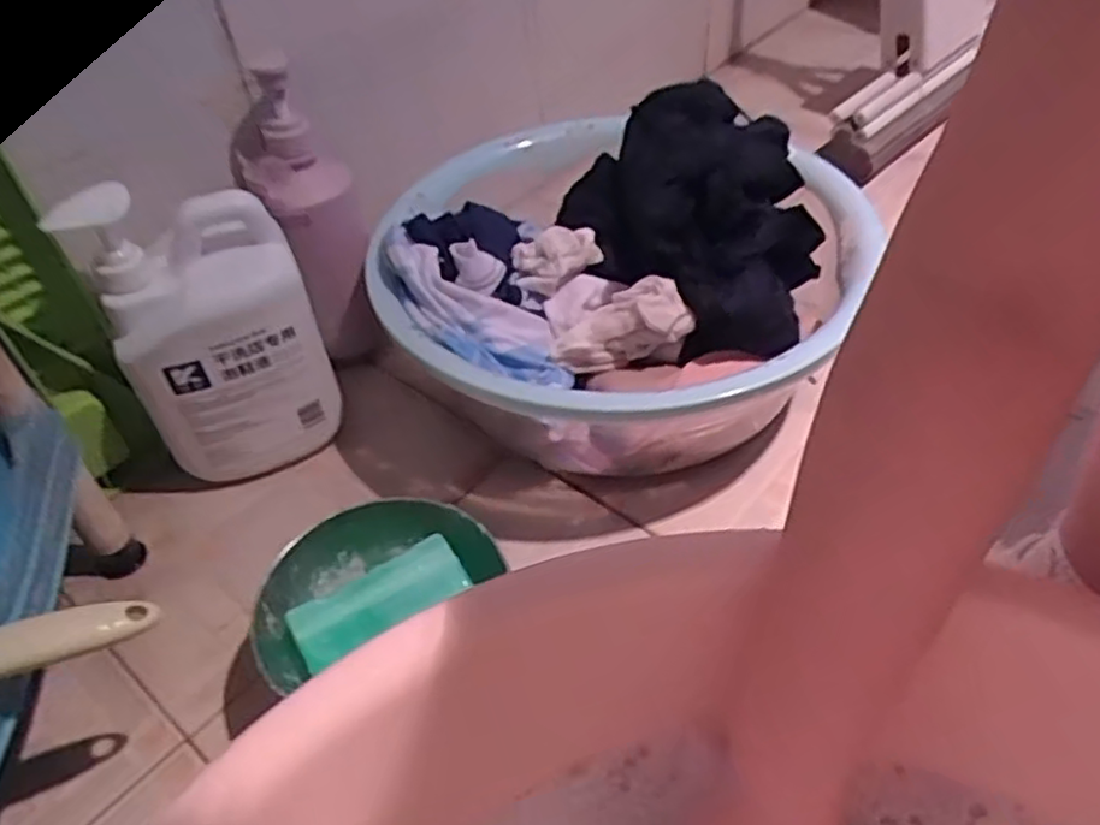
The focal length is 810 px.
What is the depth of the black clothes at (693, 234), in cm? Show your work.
Edge pixels: (693, 80), (693, 360)
Actual size ≈ 22.3 cm
Size in pixels = 360 - 80 = 280 px
Depth = focal length × actual size / size in pixels = 810 × 22.3 / 280 = 64.5 cm
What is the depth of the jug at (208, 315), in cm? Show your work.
Edge pixels: (103, 182), (268, 472)
Actual size ≈ 25.2 cm
Size in pixels = √((268 - 103)² + (472 - 182)²) = 334 px
Depth = focal length × actual size / size in pixels = 810 × 25.2 / 334 = 61.1 cm
